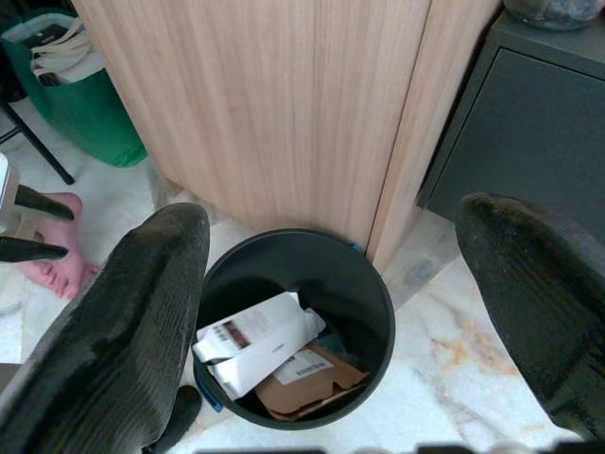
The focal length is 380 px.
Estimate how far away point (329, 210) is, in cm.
58.8
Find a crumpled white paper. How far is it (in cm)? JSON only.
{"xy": [253, 345], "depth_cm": 58.3}
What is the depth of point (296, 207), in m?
0.650
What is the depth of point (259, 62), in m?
0.445
